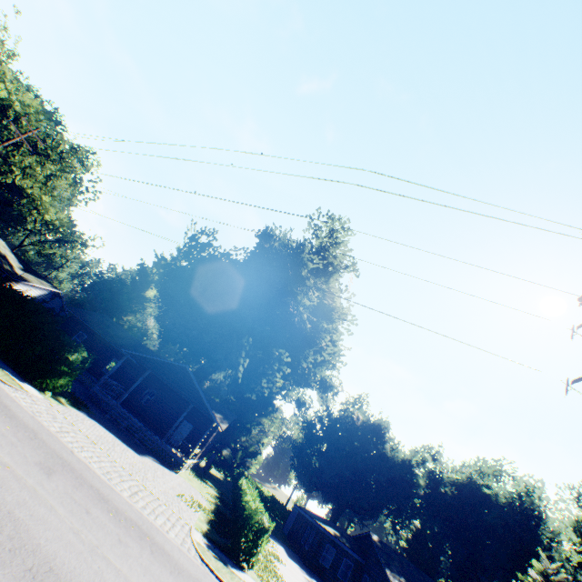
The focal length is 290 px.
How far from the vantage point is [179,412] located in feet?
96.1

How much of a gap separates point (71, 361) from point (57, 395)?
3.48 m

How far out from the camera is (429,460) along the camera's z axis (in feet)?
141

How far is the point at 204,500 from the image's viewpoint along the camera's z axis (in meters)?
21.3

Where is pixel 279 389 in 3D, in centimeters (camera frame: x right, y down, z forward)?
(-152, 1321, 3897)

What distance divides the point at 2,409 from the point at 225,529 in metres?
14.5

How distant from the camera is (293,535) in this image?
3491 centimetres

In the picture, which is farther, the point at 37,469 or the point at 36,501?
the point at 37,469

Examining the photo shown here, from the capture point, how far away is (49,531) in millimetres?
6691

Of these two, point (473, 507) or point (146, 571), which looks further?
point (473, 507)

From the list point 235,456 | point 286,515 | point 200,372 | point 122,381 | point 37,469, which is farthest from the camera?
point 286,515

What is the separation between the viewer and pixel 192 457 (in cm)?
2581

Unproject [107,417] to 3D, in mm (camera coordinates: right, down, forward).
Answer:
(-14552, 10074, 23109)

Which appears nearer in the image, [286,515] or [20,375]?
[20,375]

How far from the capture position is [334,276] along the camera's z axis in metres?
36.6

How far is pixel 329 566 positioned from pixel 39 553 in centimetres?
3144

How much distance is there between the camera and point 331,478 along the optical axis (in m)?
49.9

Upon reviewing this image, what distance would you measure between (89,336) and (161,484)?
21071mm

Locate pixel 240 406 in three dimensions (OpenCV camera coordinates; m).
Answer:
(-6.47, 14.85, 37.28)

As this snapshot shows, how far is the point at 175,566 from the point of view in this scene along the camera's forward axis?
31.0 feet

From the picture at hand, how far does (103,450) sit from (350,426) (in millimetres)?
42522

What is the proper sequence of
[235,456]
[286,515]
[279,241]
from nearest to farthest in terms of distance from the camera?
[235,456] < [279,241] < [286,515]

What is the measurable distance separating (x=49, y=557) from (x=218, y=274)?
28822 mm
